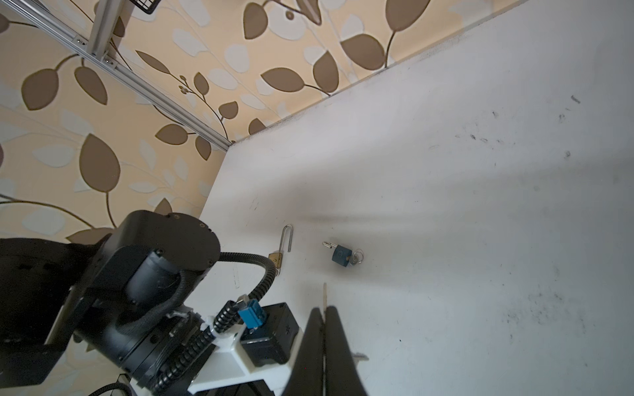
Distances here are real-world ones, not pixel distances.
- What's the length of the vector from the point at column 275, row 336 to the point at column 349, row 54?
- 0.525 metres
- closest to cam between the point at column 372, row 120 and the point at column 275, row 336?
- The point at column 275, row 336
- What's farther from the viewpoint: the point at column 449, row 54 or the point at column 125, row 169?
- The point at column 125, row 169
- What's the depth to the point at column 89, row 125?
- 0.623 metres
